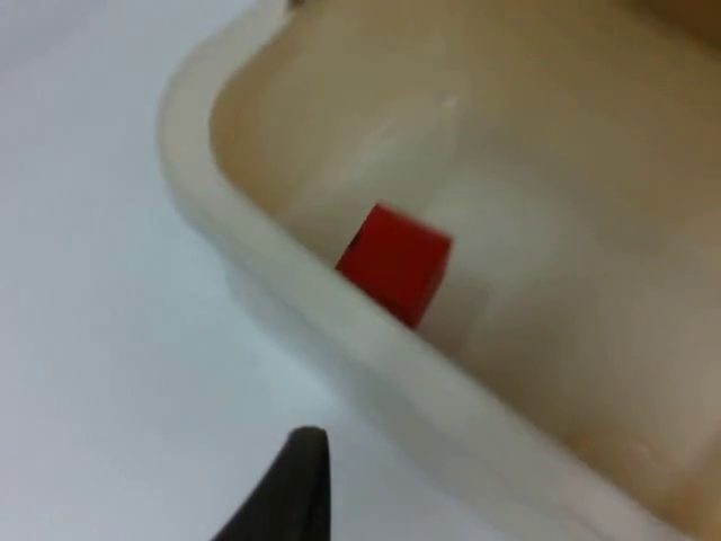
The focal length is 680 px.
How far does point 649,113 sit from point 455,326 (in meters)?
0.158

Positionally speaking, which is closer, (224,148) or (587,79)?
(224,148)

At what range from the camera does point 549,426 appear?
1.223 ft

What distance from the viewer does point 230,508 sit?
0.358 meters

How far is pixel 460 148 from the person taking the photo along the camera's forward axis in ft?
1.501

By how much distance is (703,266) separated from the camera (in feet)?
1.350

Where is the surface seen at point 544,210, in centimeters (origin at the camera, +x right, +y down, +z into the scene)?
(11.7, -5.0, 43.3)

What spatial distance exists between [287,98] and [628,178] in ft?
0.691

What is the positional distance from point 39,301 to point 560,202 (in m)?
0.322

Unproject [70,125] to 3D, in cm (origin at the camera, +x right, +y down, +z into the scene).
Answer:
(-19.6, -11.2, 47.0)

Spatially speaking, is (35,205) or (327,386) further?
(35,205)

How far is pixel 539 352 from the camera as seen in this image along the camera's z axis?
1.285ft

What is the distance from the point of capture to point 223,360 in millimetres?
397

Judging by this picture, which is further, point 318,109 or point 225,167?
point 318,109

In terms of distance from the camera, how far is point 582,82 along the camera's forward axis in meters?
0.398

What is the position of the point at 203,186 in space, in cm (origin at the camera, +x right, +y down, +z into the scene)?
(-6.5, -4.3, 28.5)

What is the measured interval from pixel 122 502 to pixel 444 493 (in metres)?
0.167

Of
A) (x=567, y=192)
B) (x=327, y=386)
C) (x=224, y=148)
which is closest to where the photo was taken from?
(x=224, y=148)

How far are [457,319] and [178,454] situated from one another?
6.81 inches

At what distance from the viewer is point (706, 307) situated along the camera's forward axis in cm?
40.4

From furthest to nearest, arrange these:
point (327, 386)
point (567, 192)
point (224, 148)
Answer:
point (567, 192), point (327, 386), point (224, 148)

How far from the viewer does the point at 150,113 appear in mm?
478

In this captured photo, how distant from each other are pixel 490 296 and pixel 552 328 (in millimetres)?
39
